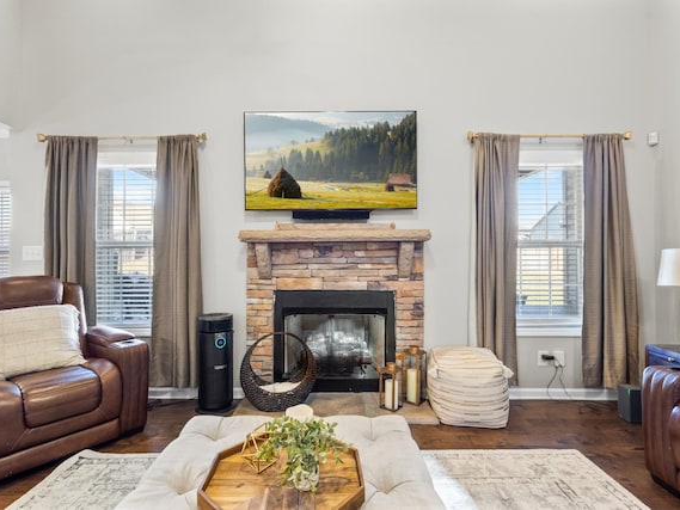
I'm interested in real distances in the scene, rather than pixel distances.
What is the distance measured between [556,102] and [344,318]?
2684 mm

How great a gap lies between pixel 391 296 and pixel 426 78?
1965 millimetres

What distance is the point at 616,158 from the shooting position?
10.9 feet

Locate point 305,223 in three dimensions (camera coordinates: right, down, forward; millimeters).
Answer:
(-307, -274, 3418)

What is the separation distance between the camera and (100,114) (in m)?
3.48

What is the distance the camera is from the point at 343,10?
3.45 m

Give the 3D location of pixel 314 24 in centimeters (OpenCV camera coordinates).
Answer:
(-22, -205, 346)

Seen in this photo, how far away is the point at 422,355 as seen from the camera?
3.31 m

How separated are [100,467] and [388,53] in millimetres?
3754

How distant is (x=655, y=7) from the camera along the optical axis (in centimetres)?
340

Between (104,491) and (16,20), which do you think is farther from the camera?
(16,20)

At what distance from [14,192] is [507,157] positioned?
438cm

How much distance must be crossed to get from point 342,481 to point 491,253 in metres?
2.46

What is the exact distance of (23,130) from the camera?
11.4ft

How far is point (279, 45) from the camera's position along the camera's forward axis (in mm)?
3460

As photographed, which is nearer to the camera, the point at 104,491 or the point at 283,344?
the point at 104,491

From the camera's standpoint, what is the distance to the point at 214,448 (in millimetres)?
1691

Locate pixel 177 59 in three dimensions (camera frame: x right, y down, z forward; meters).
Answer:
(-1.46, -1.76, 3.47)

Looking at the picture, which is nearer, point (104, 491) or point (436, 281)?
point (104, 491)

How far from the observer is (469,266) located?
3443 mm

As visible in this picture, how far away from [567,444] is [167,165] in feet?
12.3
